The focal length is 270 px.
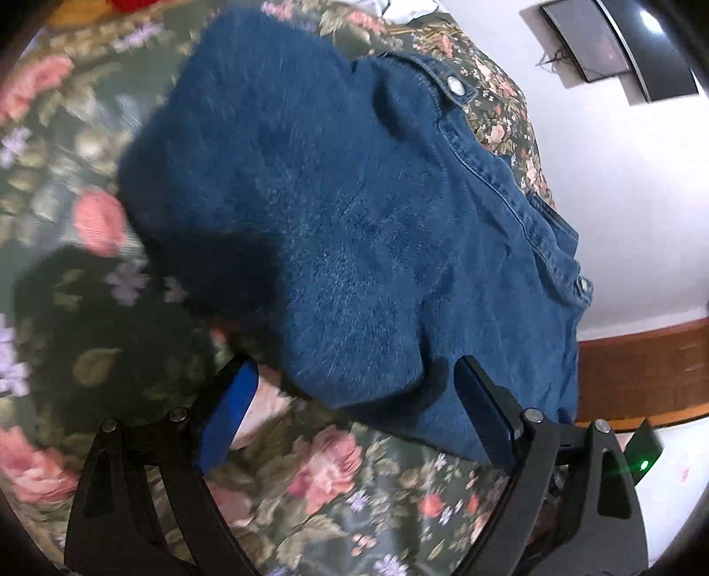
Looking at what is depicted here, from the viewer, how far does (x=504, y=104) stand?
376 mm

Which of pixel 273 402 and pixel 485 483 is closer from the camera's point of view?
pixel 273 402

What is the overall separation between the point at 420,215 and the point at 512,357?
0.460ft

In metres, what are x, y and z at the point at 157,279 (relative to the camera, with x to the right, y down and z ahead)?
(-0.066, -0.002, 0.074)

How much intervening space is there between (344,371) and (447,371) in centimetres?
5.7

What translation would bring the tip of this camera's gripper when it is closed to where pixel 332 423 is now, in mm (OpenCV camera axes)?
(-14, 46, 15)

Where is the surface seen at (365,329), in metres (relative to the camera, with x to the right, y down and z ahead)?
(0.004, 0.017, 0.104)

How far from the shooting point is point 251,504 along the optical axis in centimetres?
10.1

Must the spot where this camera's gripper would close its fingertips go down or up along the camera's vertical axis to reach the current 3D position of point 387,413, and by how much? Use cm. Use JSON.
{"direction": "down", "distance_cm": 2.9}

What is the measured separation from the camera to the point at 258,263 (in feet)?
0.26

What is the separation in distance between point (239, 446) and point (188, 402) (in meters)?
0.04

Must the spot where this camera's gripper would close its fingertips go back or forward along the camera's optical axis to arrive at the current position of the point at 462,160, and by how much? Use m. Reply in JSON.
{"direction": "forward", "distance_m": 0.051}

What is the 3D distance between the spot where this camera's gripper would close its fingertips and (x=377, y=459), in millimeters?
83

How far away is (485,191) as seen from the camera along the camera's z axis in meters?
0.19

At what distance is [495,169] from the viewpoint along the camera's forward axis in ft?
0.65

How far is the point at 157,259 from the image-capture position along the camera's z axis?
7.4cm

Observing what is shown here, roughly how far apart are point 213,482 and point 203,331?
8.0 cm

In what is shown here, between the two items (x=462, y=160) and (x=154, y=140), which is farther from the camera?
(x=462, y=160)

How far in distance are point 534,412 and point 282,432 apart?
0.386 ft

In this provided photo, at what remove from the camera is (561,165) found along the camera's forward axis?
1013mm

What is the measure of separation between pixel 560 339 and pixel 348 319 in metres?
0.30

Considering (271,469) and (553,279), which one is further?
(553,279)

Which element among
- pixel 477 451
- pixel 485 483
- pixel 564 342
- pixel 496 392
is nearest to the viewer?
pixel 496 392

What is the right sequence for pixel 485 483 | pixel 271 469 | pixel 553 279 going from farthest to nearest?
pixel 553 279
pixel 485 483
pixel 271 469

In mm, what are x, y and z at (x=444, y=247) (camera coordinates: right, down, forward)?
(47, -20, 140)

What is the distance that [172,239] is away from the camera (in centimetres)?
7.2

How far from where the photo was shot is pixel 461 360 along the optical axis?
0.10 metres
